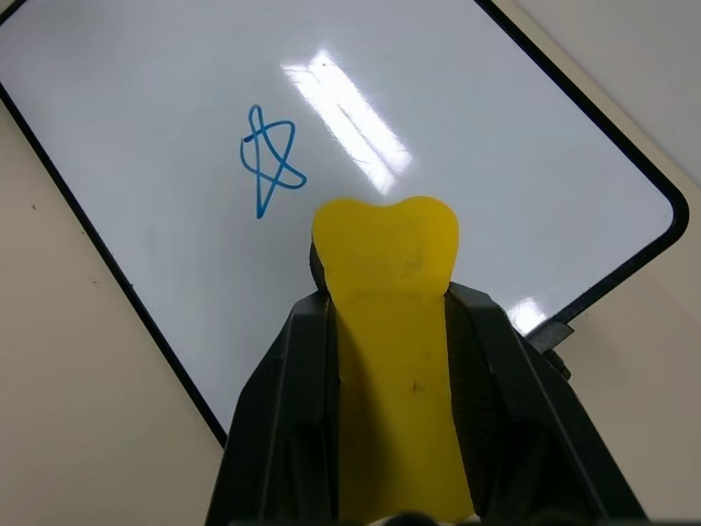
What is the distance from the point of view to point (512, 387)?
2.53 inches

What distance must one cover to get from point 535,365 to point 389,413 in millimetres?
31

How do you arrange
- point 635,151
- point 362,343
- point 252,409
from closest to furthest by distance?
1. point 252,409
2. point 362,343
3. point 635,151

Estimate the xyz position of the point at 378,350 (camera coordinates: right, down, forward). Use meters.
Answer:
(0.007, 0.018, 0.088)

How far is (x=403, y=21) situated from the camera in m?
0.179

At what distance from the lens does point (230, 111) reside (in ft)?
0.646

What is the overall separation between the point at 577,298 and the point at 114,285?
193 mm

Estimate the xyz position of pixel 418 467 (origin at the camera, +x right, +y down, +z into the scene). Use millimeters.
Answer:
(14, 40, 83)

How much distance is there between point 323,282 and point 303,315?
17 millimetres

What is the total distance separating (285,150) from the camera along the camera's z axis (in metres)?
0.190

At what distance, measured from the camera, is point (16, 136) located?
0.215 m

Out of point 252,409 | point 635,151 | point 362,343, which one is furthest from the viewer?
point 635,151

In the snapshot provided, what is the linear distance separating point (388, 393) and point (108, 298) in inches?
6.31

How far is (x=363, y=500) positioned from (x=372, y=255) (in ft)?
0.158

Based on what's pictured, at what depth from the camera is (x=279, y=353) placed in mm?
72

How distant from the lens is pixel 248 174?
0.632ft

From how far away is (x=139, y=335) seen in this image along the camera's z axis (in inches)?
7.60

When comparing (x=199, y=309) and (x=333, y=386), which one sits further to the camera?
(x=199, y=309)

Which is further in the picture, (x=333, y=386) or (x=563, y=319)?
(x=563, y=319)

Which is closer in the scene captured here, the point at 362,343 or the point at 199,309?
the point at 362,343

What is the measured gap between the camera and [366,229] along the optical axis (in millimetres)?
96

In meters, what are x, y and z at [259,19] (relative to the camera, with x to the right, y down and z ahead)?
(-0.040, -0.113, 0.198)

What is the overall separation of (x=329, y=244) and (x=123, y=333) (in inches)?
5.51
